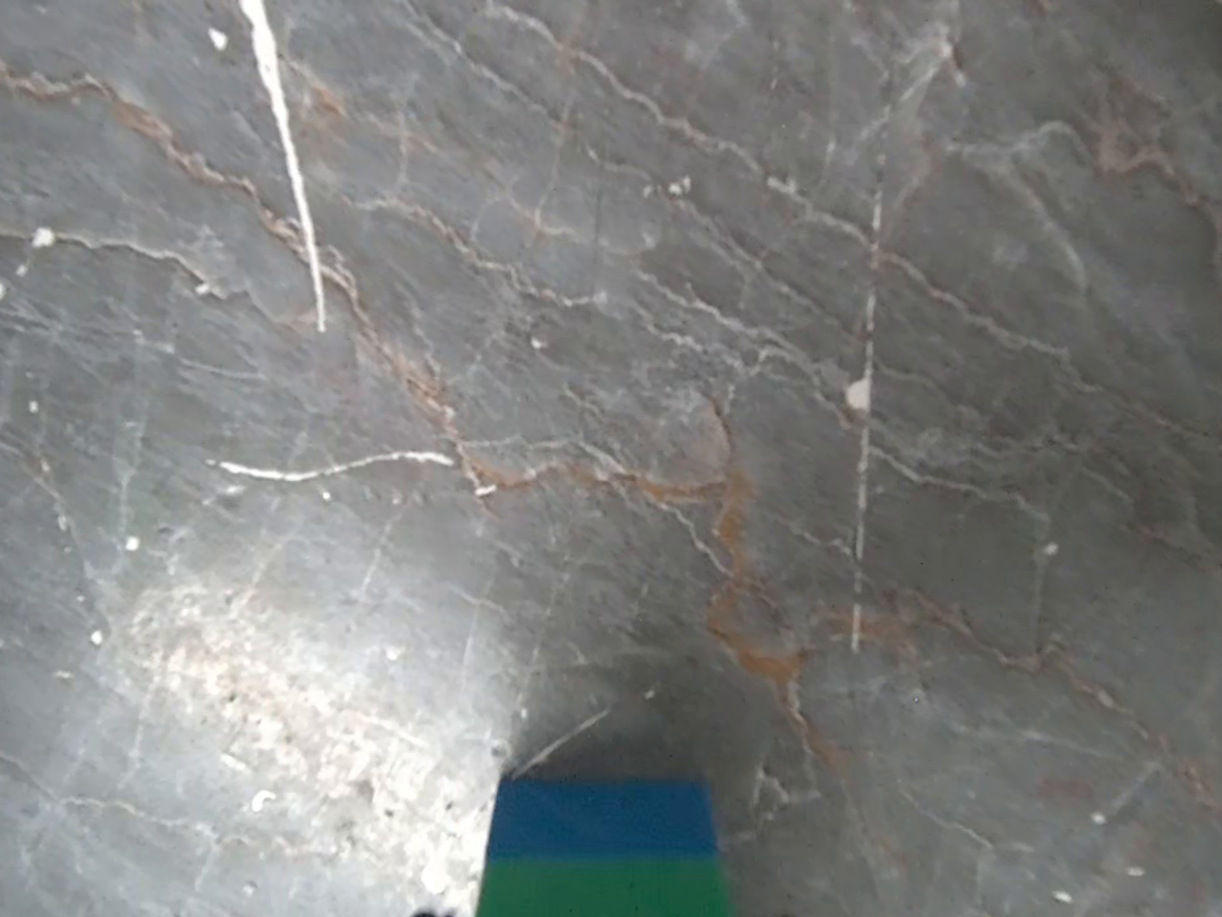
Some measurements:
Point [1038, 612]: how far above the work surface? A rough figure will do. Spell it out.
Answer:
Zero centimetres
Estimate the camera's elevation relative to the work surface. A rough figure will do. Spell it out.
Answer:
Twelve centimetres
